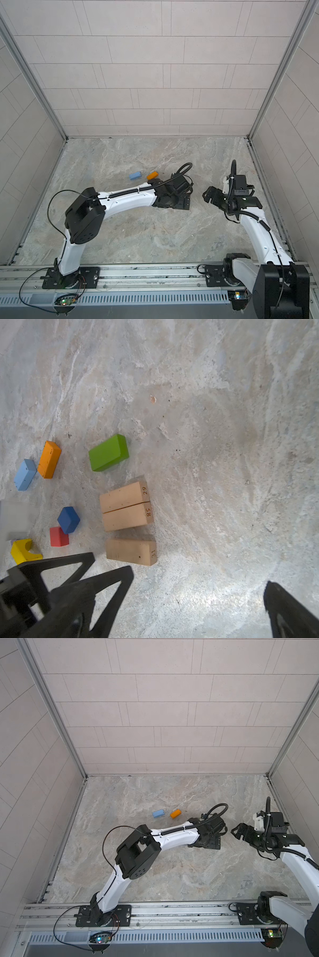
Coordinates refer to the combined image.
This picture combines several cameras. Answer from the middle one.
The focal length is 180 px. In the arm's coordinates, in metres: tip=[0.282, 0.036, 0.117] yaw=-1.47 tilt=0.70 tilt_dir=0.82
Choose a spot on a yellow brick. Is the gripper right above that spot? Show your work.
Yellow brick: at (24, 553)
Going straight down, the gripper lands at: (224, 546)
Gap right in the picture ≈ -0.375 m
Gap up in the picture ≈ -0.049 m
Picture right, in the arm's axes = (cos(yaw), sin(yaw)) = (cos(-1.47), sin(-1.47)) = (0.101, -0.995)
Picture up, in the arm's axes = (-sin(yaw), cos(yaw)) = (0.995, 0.101)
Move = gap right × picture right + gap up × picture up = -0.375 × (0.101, -0.995) + (-0.049) × (0.995, 0.101) = (-0.087, 0.368) m
Goal = tip + move = (0.282, 0.036) + (-0.087, 0.368) = (0.195, 0.404) m
Distance to move = √((-0.087)² + 0.368²) = 0.378 m
Lined up (within 0.02 m)? 0.378 ≥ 0.02, so no
